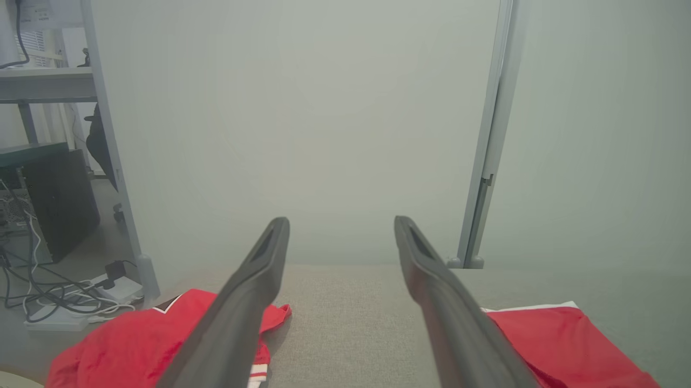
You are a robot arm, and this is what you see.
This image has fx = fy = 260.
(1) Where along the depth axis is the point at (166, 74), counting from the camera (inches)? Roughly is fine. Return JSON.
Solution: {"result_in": 25}
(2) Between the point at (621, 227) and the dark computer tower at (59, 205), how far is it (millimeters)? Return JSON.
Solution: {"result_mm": 2308}
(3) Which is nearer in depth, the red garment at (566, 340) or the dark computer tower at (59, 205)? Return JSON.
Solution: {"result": "red garment"}
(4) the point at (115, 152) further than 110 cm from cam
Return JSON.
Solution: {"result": false}
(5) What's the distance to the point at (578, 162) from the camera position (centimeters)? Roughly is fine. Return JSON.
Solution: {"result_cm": 73}
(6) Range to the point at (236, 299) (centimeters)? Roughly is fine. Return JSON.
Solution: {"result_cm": 7}
